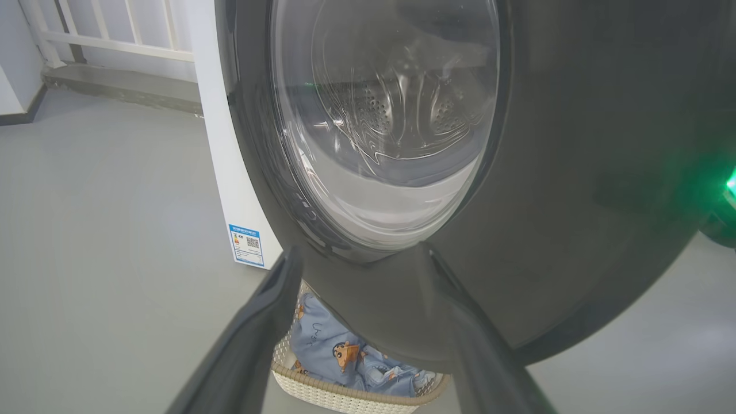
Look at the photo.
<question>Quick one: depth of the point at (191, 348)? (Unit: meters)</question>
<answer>approximately 0.484 m</answer>
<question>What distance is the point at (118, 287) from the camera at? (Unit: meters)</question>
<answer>approximately 0.550 m</answer>
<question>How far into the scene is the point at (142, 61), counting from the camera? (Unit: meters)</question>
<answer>approximately 1.192 m</answer>
